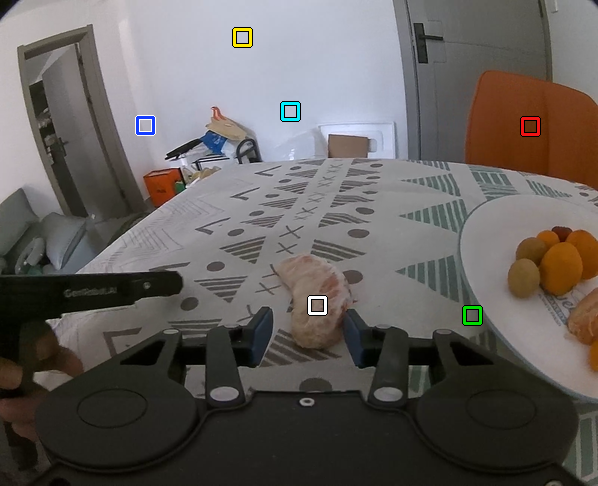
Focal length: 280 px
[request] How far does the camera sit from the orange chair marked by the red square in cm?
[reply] The photo places the orange chair marked by the red square at a depth of 45 cm.
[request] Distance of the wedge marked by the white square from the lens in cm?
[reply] In camera coordinates, the wedge marked by the white square has a depth of 17 cm.
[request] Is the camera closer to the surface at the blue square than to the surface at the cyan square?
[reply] Nope
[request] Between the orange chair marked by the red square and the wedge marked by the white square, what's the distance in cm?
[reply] The actual distance between the orange chair marked by the red square and the wedge marked by the white square is close to 66 cm.
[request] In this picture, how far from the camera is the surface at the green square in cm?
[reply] The camera depth at the surface at the green square is 16 cm.
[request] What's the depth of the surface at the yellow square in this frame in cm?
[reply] Along the camera's viewing axis, the surface at the yellow square is 138 cm out.
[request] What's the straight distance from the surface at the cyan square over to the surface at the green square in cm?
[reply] The straight-line distance between the surface at the cyan square and the surface at the green square is 173 cm.
